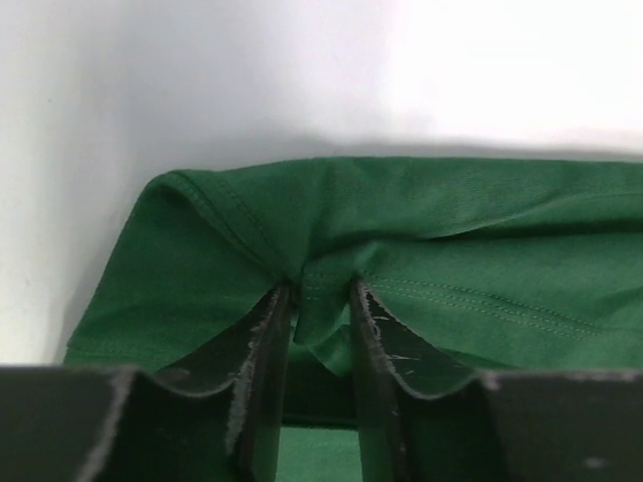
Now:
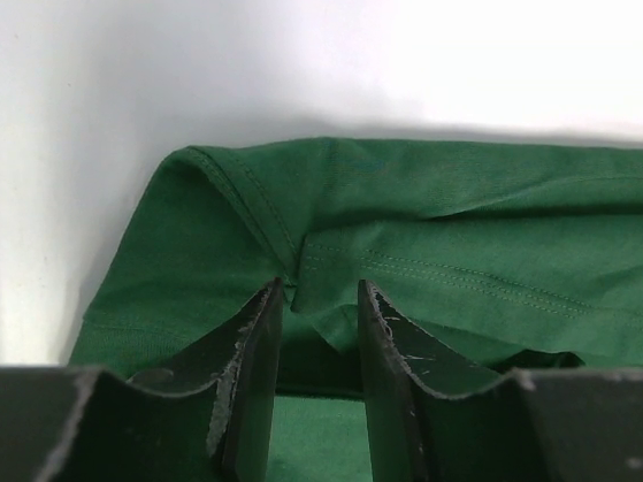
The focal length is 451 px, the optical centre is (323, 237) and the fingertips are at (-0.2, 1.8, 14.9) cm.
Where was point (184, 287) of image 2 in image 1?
[174, 311]
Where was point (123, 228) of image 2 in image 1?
[109, 250]
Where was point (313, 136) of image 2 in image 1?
[308, 156]
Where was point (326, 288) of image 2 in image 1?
[325, 314]
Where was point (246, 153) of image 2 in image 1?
[231, 176]
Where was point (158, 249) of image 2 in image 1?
[145, 272]
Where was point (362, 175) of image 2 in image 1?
[360, 196]
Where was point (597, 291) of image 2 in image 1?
[605, 311]
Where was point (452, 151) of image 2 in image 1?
[455, 169]
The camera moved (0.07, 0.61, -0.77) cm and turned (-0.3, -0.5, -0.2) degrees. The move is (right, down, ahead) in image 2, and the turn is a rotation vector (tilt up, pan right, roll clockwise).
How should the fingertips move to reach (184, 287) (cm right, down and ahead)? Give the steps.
Same point in image 1: (174, 311)
Lens distortion: small
Without the rotation = (174, 311) rotated by (0.3, 0.5, 0.2) degrees = (178, 308)
Parallax in y = 308 - 287 = 21 px
Pixels from centre = 308 - 237 = 71 px
Depth = (focal length * move down - pixels from centre * move ahead) / parallax = (451 * 0.61 - 71 * (-0.77)) / 21 = (275.11 - (-54.67)) / 21 = 329.78 / 21 = 15.7 cm
Right of the camera = (x - centre x) * depth / focal length = (184 - 323) * 15.7 / 451 = -4.8 cm
Down from the camera = (y - centre y) * depth / focal length = (287 - 237) * 15.7 / 451 = 1.7 cm
Offset = (right, down, depth) - fingertips = (-4.8, 1.7, 15.7) - (-0.2, 1.8, 14.9) = (-4.6, -0.1, 0.8) cm
Is that point where the fingertips would close? maybe
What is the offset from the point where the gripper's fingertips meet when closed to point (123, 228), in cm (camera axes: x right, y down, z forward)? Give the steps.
Same point in image 1: (109, 250)
Lens distortion: small
Without the rotation = (109, 250) rotated by (0.3, 0.5, 0.2) degrees = (114, 247)
Parallax in y = 247 - 228 = 19 px
Pixels from centre = 247 - 237 = 10 px
Depth = (focal length * move down - pixels from centre * move ahead) / parallax = (451 * 0.61 - 10 * (-0.77)) / 19 = (275.11 - (-7.7)) / 19 = 282.81 / 19 = 14.9 cm
Right of the camera = (x - centre x) * depth / focal length = (123 - 323) * 14.9 / 451 = -6.6 cm
Down from the camera = (y - centre y) * depth / focal length = (228 - 237) * 14.9 / 451 = -0.3 cm
Offset = (right, down, depth) - fingertips = (-6.6, -0.3, 14.9) - (-0.2, 1.8, 14.9) = (-6.4, -2.1, 0.0) cm
Is that point where the fingertips would close? no
